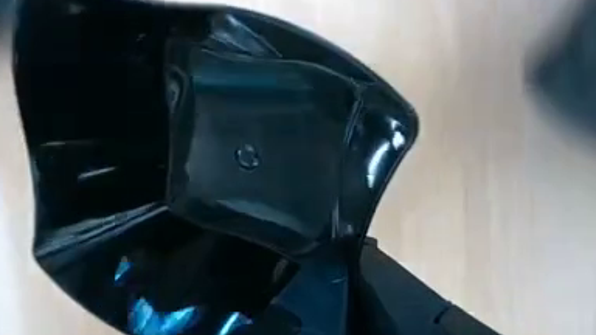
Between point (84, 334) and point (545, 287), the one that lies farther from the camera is point (84, 334).
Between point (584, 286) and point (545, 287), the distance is 1.3 centimetres.
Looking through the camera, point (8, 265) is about 24.3 centimetres away.
